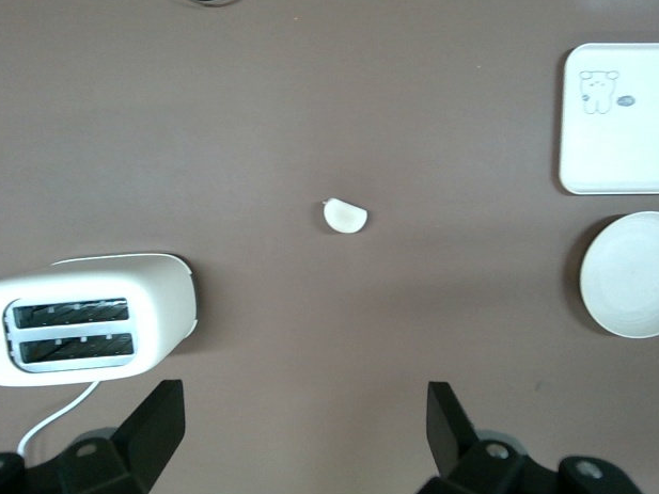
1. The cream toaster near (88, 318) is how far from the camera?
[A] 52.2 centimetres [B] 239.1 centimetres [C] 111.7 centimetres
A
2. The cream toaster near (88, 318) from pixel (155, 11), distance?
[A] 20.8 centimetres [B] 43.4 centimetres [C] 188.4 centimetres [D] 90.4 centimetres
B
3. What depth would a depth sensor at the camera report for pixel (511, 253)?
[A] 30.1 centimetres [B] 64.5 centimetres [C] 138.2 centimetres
B
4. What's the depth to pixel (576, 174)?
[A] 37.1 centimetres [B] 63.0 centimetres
B
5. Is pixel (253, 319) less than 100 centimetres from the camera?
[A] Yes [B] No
A
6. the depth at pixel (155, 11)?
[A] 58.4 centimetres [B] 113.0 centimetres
A
